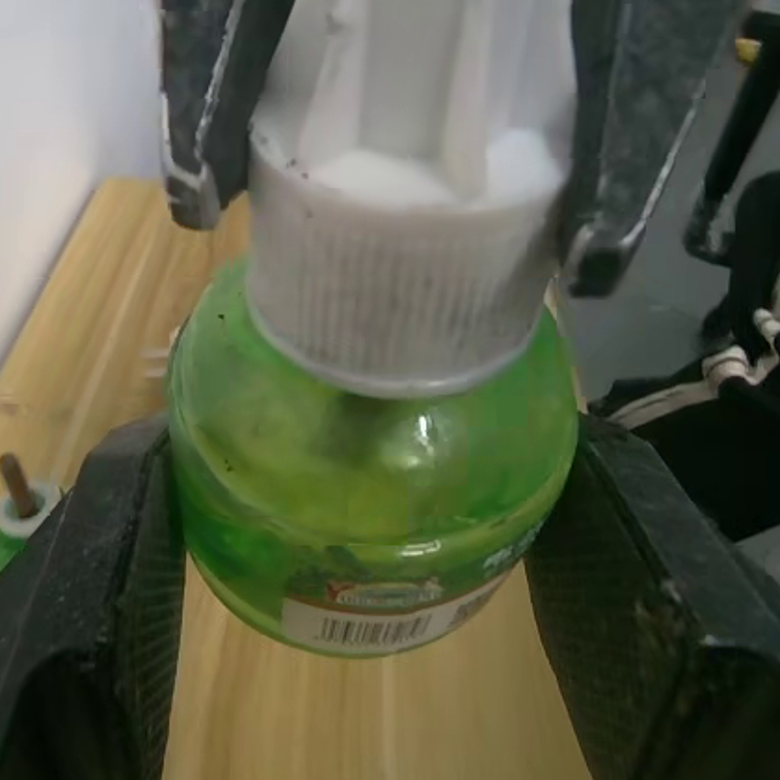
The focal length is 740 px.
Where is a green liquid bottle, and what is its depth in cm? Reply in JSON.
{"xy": [356, 524], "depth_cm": 6.4}
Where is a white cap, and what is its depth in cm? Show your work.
Location: (414, 123)
Edge pixels: (252, 154), (569, 160)
Span in the image = sqrt((569 - 252)**2 + (160 - 154)**2) = 317 px
Real span ~ 2.2 cm
Distance from the camera = focal length * real span / span in the image = 740 * 2.2 / 317 = 5.1 cm
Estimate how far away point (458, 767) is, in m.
0.22
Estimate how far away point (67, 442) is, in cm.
31.6
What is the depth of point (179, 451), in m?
0.07
